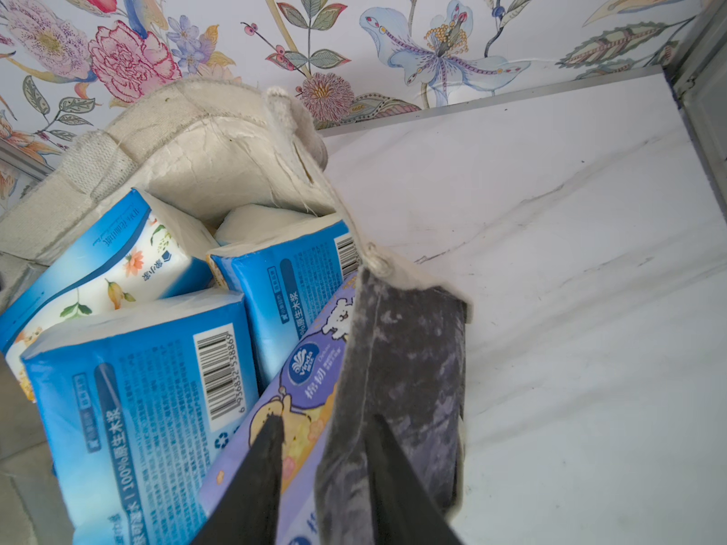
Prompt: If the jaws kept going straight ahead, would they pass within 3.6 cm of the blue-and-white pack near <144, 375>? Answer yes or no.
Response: no

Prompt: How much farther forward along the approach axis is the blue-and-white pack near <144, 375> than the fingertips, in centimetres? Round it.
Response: ~4 cm

